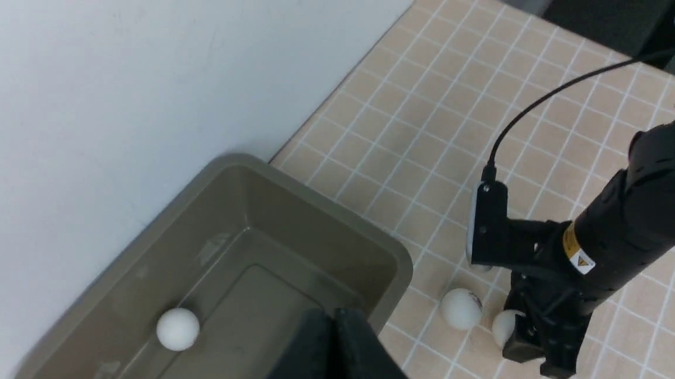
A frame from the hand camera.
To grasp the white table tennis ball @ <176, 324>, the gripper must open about 1.6 in.
